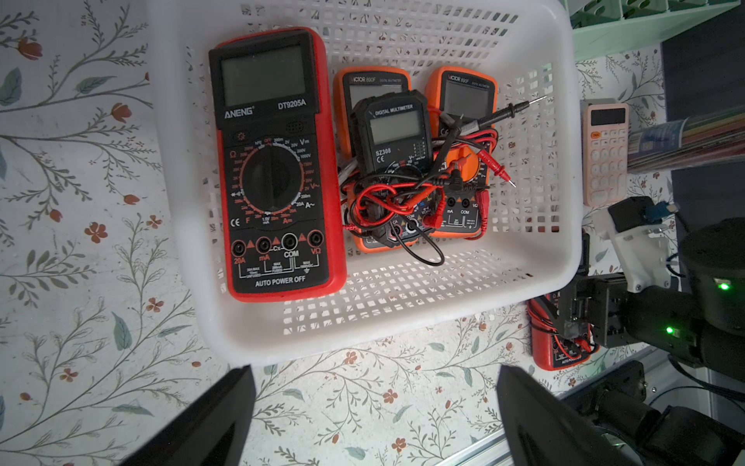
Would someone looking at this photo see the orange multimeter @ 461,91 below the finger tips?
No
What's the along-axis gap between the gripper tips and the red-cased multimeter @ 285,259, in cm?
9.2 cm
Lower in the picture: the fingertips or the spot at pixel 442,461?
The spot at pixel 442,461
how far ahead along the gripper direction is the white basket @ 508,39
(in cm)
26.7 cm
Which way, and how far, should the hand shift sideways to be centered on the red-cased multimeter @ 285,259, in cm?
Left 6.0 cm
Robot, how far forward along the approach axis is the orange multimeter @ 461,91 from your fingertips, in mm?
260 mm
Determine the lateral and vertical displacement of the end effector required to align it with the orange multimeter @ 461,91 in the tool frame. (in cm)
Right 9.9 cm / up 8.8 cm
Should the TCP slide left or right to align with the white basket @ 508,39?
Right
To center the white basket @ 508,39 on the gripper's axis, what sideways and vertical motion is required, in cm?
Right 14.3 cm / up 13.3 cm
